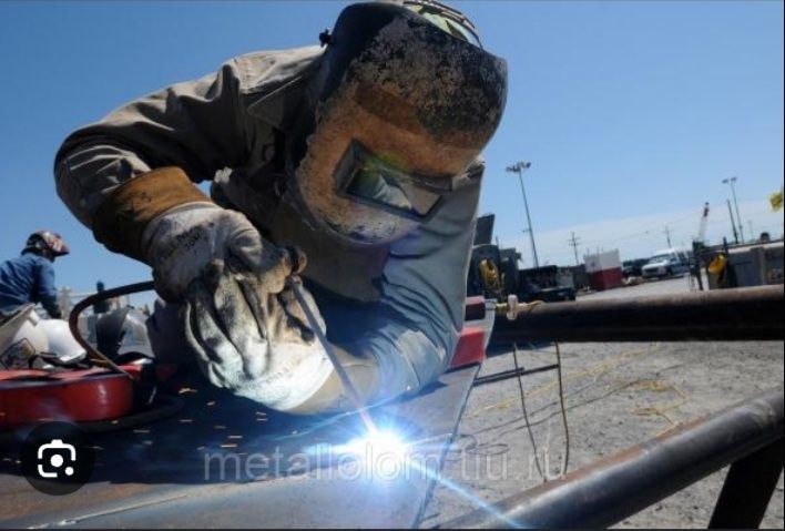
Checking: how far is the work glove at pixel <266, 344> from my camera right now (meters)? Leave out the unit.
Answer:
0.718
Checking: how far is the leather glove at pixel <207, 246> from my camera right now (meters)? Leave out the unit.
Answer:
0.745
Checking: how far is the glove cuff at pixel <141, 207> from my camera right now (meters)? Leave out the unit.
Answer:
0.821
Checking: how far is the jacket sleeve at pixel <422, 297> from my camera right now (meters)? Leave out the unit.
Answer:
1.050
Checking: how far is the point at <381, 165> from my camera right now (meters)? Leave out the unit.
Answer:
0.850
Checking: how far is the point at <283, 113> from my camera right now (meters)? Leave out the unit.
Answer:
0.947
